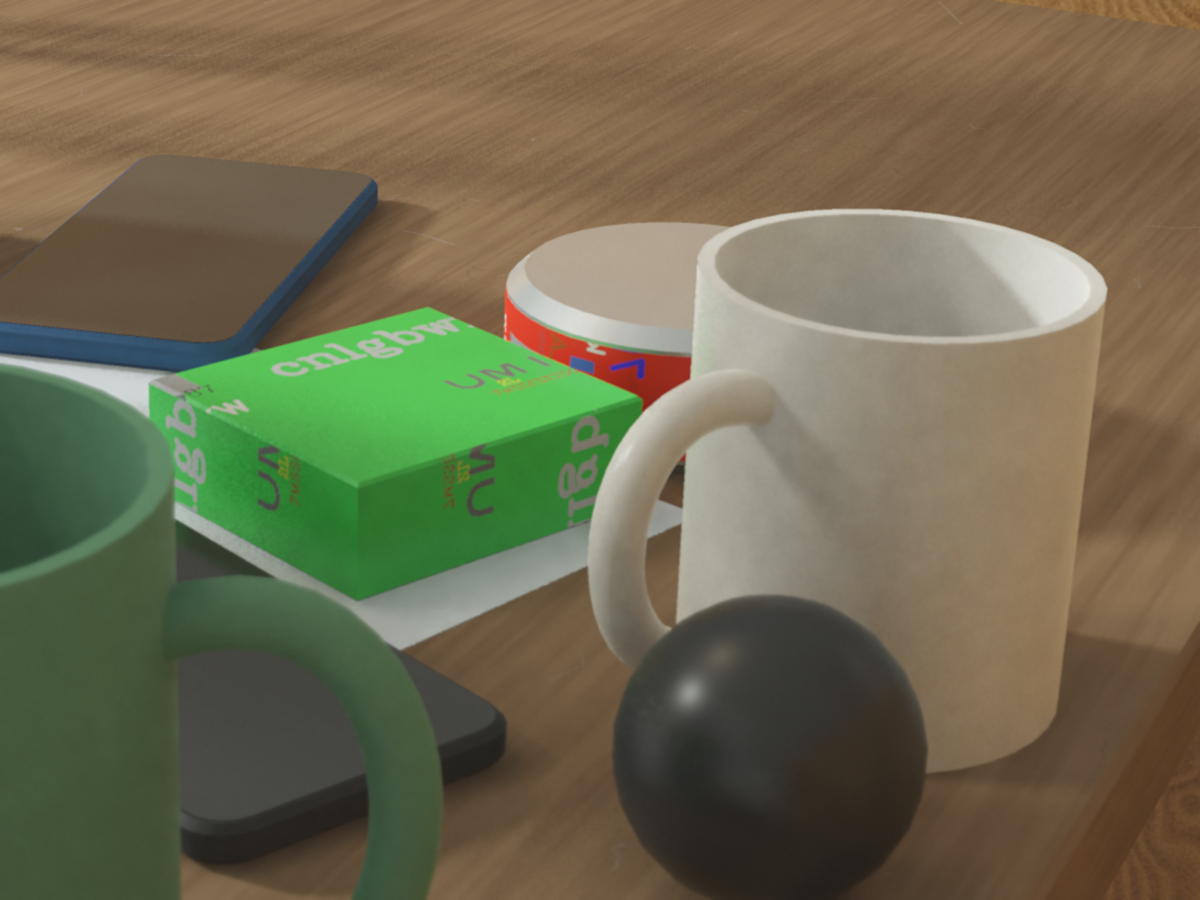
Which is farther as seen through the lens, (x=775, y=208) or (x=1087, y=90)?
(x=1087, y=90)

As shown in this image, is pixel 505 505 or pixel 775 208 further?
pixel 775 208

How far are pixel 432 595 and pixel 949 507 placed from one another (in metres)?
0.126

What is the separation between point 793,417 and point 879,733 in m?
0.070

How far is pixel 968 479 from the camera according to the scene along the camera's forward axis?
491 mm

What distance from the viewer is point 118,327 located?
68.5cm

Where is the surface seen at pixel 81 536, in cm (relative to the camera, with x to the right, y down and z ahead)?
(-7.4, 1.2, 40.3)

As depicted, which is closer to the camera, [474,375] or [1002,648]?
[1002,648]

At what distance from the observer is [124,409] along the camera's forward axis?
0.389m

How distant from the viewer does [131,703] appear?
1.183 ft

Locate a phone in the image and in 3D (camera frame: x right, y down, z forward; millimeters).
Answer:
(180, 262), at (-109, -49, 731)

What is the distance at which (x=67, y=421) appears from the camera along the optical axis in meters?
0.397

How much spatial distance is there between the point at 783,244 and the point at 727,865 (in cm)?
14.4

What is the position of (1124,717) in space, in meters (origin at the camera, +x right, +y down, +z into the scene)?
(0.100, 0.051, 0.537)

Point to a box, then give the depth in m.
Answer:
(390, 448), 0.575 m

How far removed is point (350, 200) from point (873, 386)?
12.98 inches

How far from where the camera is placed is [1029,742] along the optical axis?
1.723ft

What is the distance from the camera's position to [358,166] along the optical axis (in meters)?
0.845

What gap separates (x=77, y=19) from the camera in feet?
3.261
